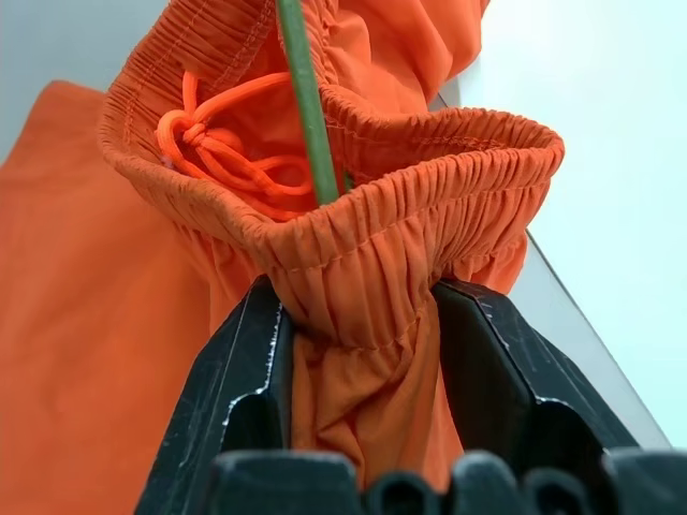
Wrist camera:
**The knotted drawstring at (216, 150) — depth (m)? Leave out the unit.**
0.112

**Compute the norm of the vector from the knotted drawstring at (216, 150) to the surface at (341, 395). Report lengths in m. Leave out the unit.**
0.073

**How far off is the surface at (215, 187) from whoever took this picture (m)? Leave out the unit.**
0.073

